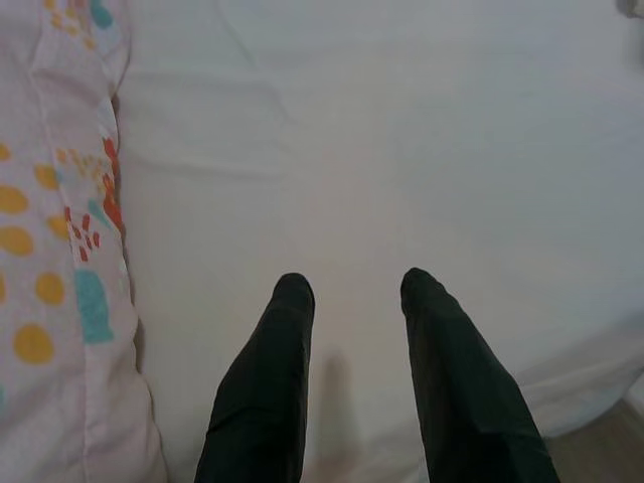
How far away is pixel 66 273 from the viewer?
0.184 m

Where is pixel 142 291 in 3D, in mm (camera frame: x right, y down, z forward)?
(-102, 29, 231)

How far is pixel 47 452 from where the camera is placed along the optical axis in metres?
0.144

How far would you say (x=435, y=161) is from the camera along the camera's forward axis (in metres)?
0.230

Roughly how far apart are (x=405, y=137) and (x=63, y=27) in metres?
0.239

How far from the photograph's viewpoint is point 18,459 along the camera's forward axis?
137 millimetres

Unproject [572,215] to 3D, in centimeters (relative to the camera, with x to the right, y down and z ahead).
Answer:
(12.1, -1.2, 19.8)

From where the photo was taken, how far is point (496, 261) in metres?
0.196

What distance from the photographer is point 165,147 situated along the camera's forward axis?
28.3cm

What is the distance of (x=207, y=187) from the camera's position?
0.259m

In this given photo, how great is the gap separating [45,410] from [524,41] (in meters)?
0.311

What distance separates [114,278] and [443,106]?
0.686 ft

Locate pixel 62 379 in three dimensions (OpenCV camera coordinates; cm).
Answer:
(-10.1, 5.4, 15.8)

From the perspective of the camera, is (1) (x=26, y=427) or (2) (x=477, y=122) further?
(2) (x=477, y=122)

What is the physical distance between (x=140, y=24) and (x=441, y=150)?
0.291 m

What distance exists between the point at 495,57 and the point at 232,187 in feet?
0.597

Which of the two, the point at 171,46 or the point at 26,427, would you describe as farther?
the point at 171,46

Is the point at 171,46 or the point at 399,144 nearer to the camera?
the point at 399,144

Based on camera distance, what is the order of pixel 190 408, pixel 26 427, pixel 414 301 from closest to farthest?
pixel 414 301, pixel 26 427, pixel 190 408

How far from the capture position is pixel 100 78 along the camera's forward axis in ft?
0.937

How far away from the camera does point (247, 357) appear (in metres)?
0.072

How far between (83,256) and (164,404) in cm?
8.1

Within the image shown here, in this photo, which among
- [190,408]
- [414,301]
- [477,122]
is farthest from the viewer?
[477,122]
